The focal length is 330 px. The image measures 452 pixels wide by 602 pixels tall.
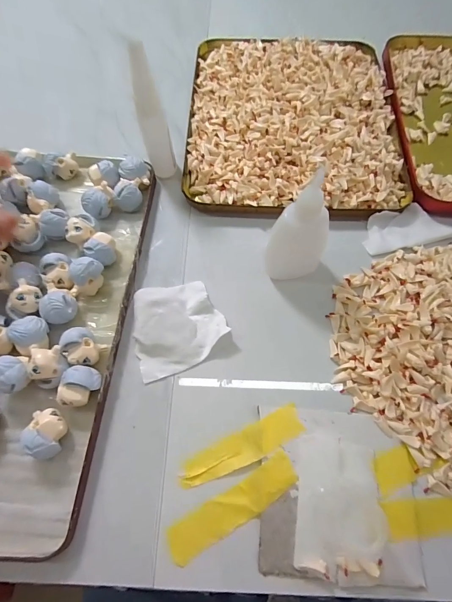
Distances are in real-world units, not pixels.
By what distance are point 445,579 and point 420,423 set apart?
82 millimetres

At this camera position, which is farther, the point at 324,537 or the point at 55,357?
the point at 55,357

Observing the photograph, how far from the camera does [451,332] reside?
0.765 feet

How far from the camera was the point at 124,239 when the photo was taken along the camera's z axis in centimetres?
27.3

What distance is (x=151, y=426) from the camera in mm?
217

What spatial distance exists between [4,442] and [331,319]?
0.238m

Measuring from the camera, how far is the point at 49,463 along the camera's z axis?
0.205m

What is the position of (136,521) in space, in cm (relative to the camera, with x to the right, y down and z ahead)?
(-5.4, 13.3, 19.7)

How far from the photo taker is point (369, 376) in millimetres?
220

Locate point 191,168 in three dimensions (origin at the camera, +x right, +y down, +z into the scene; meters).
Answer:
(-0.032, -0.122, 0.299)

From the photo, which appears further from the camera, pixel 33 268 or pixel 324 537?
pixel 33 268

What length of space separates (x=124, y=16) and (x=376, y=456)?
0.563 m

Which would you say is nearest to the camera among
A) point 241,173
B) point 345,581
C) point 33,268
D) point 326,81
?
point 345,581

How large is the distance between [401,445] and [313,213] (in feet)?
0.518

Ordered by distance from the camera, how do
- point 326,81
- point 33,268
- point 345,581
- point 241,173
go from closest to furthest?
point 345,581 → point 33,268 → point 241,173 → point 326,81

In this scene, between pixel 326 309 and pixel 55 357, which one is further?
pixel 326 309

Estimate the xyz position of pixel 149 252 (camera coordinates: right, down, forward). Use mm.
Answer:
(-64, -41, 275)

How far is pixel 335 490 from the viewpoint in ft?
0.640

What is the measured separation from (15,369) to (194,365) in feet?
0.372

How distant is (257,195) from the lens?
28.1 centimetres

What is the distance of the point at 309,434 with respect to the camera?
0.693 feet

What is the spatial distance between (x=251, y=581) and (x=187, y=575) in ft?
0.119

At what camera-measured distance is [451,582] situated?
183mm
